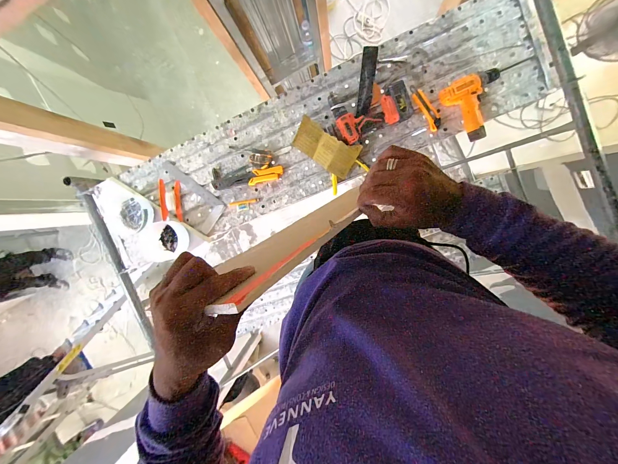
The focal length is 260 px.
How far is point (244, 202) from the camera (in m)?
1.018
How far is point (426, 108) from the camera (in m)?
0.896
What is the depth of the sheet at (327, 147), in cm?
94.4
